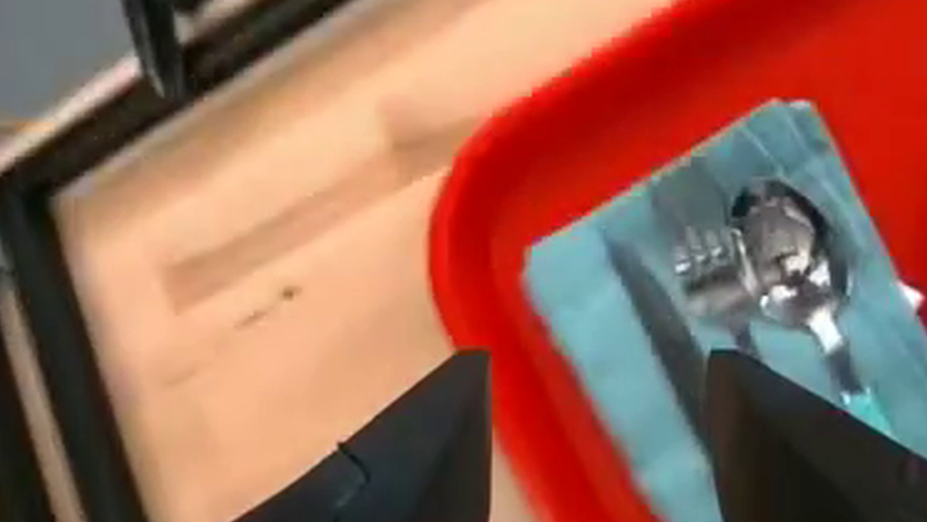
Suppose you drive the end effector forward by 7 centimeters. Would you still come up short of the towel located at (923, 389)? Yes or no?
yes
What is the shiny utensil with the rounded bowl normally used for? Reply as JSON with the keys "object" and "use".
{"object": "spoon", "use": "scooping, stirring and eating food"}
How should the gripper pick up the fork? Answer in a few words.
By the handle, avoiding the tines
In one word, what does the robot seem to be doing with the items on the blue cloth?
Tablesetting
